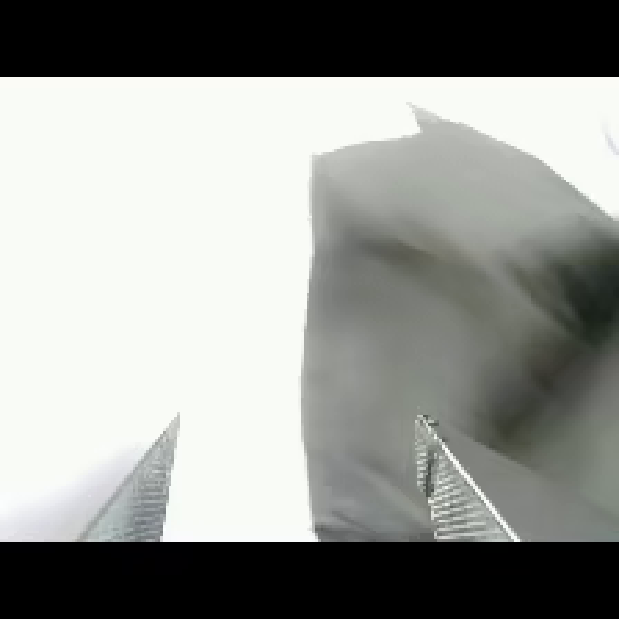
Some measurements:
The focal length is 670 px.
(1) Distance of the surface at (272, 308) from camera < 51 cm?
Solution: yes
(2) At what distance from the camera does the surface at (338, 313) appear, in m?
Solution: Roughly 0.389 m from the viewpoint.
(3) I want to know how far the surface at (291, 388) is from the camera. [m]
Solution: Around 0.392 m.
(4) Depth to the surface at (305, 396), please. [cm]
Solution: The surface at (305, 396) sits about 39.1 cm away.
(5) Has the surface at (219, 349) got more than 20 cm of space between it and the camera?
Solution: yes
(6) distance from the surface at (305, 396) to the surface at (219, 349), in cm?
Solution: About 5.7 cm apart.
